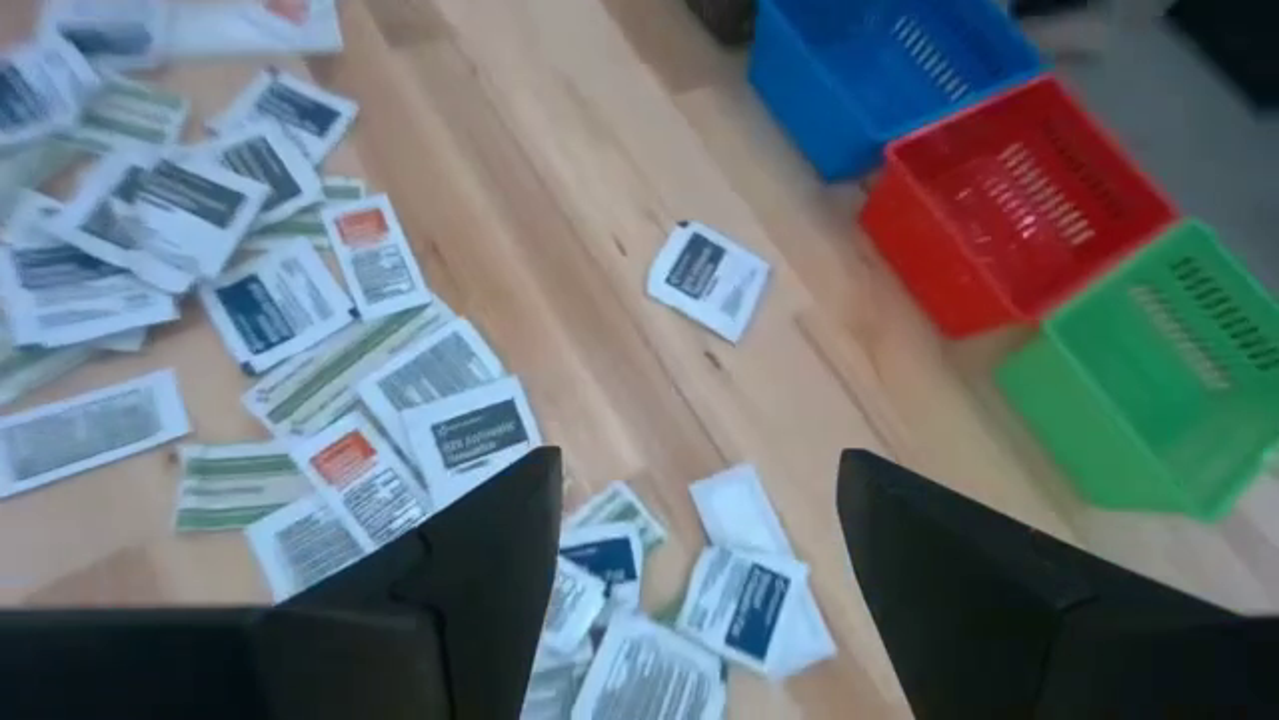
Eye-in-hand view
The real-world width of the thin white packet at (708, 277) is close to 2 inches.
